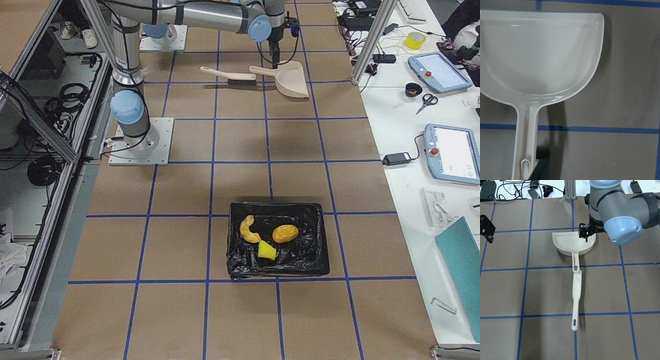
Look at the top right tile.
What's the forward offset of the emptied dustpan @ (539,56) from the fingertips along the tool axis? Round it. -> Looks like 0.19 metres.
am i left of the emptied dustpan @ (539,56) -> No.
